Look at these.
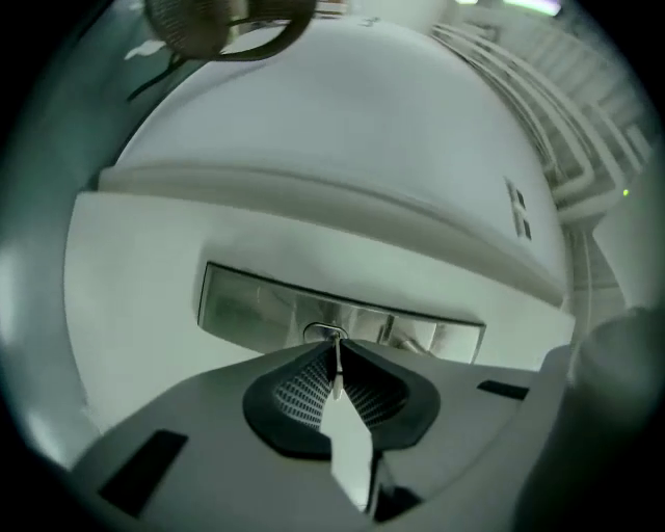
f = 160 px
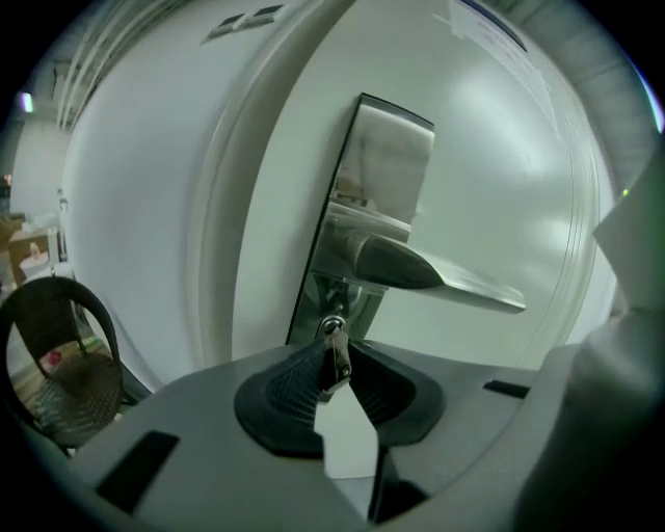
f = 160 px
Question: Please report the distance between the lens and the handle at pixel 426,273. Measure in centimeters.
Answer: 6.4 cm.

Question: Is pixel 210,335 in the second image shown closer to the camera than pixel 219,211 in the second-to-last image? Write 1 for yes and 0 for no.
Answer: 0

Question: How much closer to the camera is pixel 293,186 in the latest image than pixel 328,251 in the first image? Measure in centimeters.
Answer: 4.5 cm.

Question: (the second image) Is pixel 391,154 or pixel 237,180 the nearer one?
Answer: Pixel 391,154.

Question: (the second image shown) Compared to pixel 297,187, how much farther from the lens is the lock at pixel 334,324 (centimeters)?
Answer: 2.4 cm.

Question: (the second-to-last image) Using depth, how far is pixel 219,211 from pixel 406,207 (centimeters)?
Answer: 25.6 cm.

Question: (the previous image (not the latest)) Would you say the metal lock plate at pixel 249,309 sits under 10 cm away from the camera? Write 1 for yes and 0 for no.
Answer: 0

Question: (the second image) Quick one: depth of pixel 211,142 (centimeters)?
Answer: 14.5 cm.

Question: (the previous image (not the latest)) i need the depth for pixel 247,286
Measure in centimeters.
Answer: 14.5 cm.

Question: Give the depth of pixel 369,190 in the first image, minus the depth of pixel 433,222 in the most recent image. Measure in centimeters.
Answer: 9.7 cm.

